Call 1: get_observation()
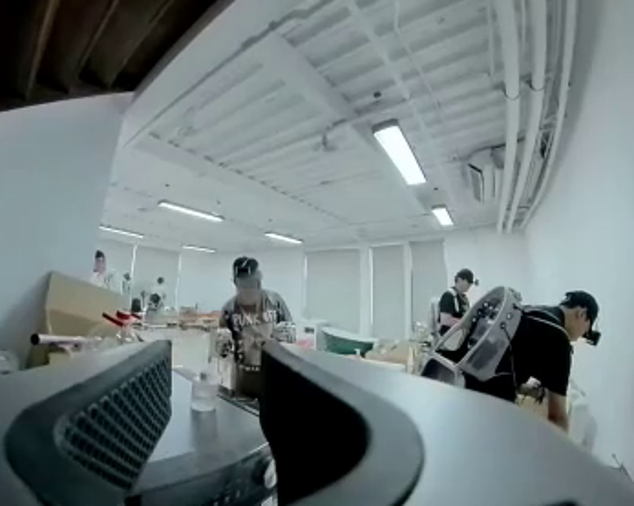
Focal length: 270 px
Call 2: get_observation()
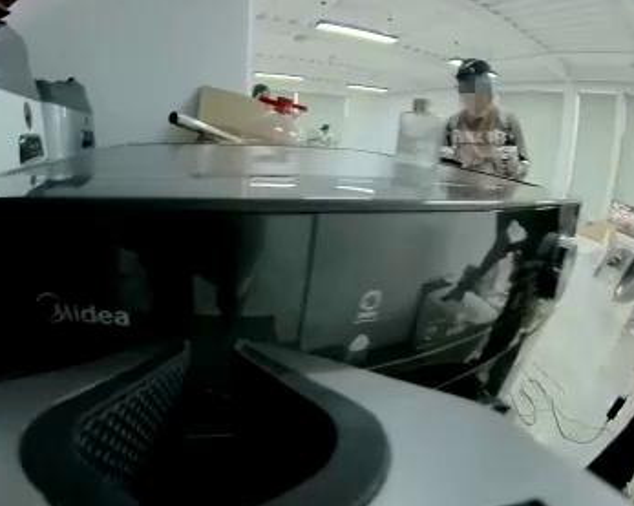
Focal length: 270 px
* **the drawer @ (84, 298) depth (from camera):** 3.5 inches
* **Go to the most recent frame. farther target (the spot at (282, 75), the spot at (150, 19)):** the spot at (282, 75)
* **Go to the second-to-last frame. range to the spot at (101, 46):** 36.0 inches
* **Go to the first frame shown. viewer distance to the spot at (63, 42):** 27.3 inches
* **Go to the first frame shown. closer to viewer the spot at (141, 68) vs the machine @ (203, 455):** the machine @ (203, 455)
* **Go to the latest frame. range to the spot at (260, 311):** 4.7 inches
